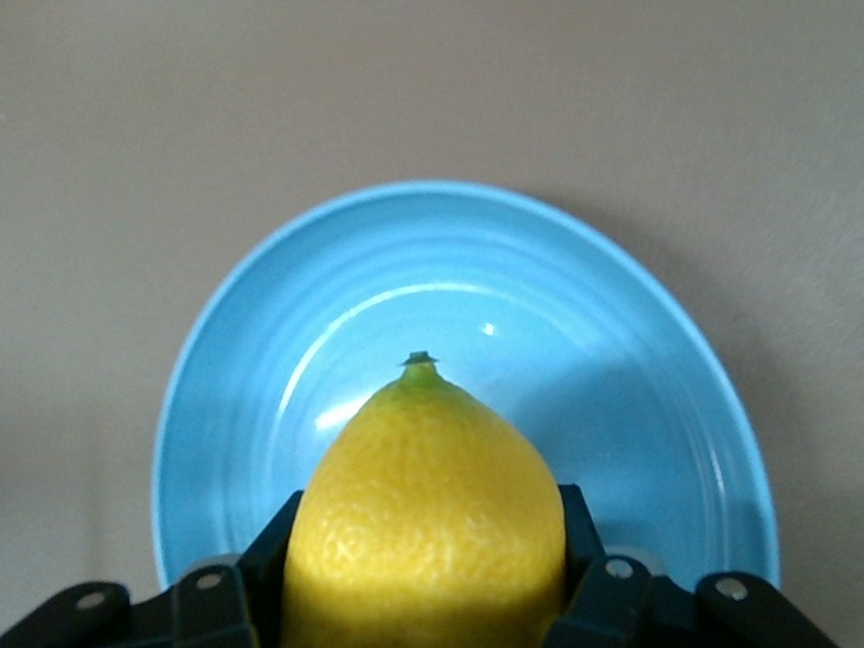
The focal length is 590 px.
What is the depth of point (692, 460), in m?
0.159
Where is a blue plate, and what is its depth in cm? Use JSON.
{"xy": [537, 314], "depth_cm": 17.9}
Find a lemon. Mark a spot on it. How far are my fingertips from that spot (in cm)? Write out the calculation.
Where the fingertips would meet: at (436, 508), depth ≈ 16.4 cm
Lemon: at (429, 536), depth ≈ 10.6 cm
Ahead = object depth − fingertip depth = 10.6 − 16.4 = -5.8 cm
Right of the fingertips ≈ 0.3 cm
Down from the fingertips ≈ -1.6 cm
Distance = √(ahead² + right² + down²) = √((-5.8)² + 0.3² + (-1.6)²) = 6.0 cm
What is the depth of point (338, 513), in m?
0.111
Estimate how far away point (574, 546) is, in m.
0.126
